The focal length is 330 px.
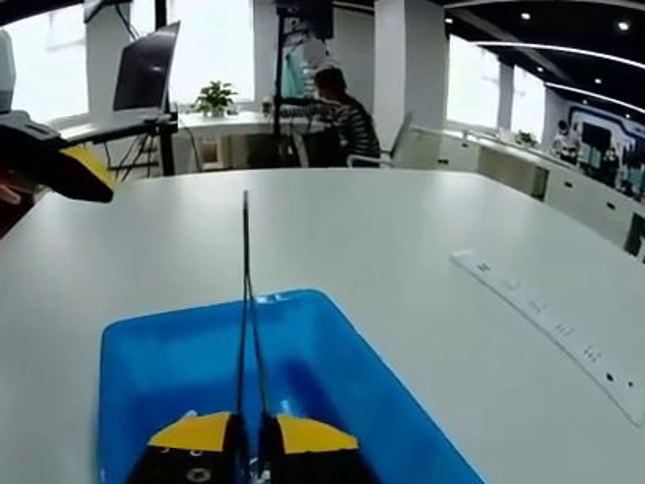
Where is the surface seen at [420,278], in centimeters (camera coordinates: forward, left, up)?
(32.5, -10.0, -3.5)

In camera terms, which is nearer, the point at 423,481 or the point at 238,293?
the point at 423,481

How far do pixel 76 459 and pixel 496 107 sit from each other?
6.380 m

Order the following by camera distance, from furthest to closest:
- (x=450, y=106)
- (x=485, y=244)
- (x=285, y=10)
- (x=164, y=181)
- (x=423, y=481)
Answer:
1. (x=450, y=106)
2. (x=285, y=10)
3. (x=164, y=181)
4. (x=485, y=244)
5. (x=423, y=481)

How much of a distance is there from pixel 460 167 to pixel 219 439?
10.229 feet

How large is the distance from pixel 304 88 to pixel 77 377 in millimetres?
1855

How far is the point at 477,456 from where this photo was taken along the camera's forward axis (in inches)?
5.69

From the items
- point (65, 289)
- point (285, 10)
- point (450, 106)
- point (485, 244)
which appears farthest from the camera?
point (450, 106)

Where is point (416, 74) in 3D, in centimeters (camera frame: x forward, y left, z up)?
(364.6, -124.1, 205.6)

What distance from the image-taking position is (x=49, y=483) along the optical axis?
0.086m

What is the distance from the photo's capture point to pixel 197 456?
0.069 meters

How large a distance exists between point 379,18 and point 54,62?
13.961 ft

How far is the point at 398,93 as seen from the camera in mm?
3727

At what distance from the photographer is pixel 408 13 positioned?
3294 mm

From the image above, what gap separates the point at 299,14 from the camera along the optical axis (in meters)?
1.562

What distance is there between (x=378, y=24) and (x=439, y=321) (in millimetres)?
4635

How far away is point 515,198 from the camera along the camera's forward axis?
0.761 m

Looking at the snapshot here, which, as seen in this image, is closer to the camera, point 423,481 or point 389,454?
point 423,481

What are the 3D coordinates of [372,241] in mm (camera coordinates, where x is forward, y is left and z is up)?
(399, -60, 1)

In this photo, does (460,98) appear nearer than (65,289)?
No

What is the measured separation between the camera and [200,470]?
0.206 feet

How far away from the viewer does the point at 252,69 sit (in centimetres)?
385.4

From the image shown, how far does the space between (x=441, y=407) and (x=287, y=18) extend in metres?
2.049
